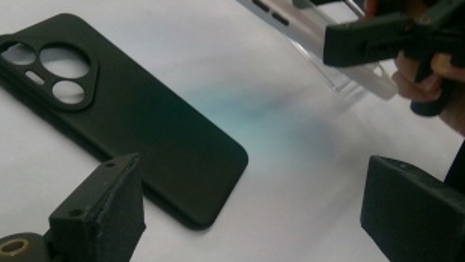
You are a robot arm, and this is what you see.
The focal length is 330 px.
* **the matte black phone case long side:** 0.162 metres.
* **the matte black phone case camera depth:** 0.204 metres.
